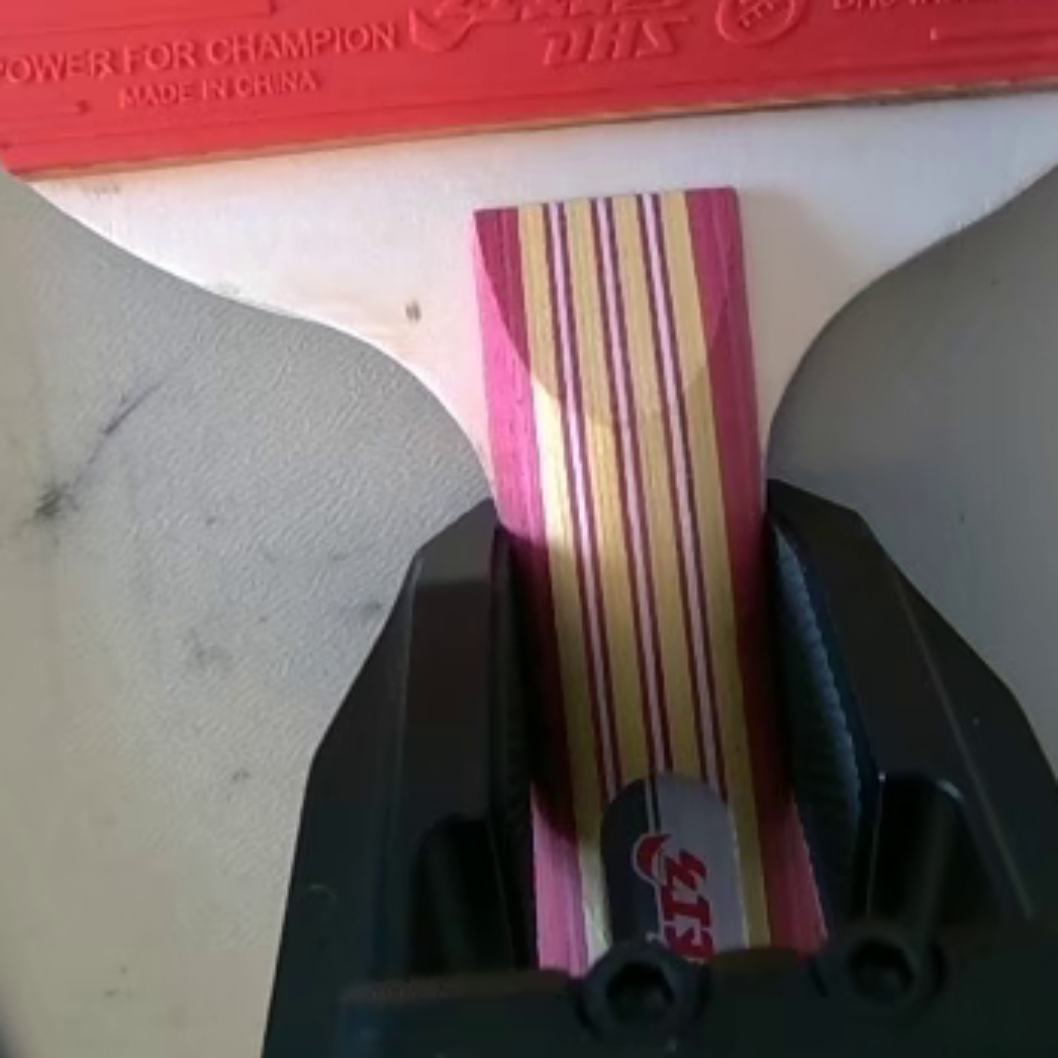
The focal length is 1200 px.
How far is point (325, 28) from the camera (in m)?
0.11
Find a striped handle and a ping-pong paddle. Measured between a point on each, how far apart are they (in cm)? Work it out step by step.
Striped handle: at (613, 298), depth ≈ 11.6 cm
Ping-pong paddle: at (298, 7), depth ≈ 11.2 cm
Difference in the image plane ≈ 4.0 cm
Depth difference = 11.6 - 11.2 = 0.4 cm
Distance = √(difference in the image plane² + depth difference²) = √(4.0² + 0.4²) = 4.0 cm
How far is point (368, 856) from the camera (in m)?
0.08
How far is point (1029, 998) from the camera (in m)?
0.07
